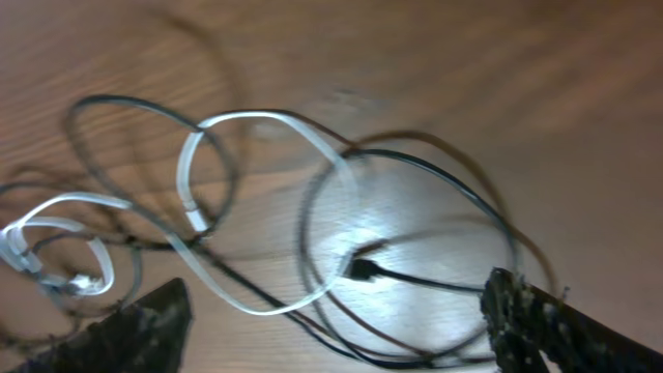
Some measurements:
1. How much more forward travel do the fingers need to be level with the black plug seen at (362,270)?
12.7 cm
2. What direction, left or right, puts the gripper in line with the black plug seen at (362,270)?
right
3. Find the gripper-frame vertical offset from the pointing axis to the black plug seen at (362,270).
8.9 cm down
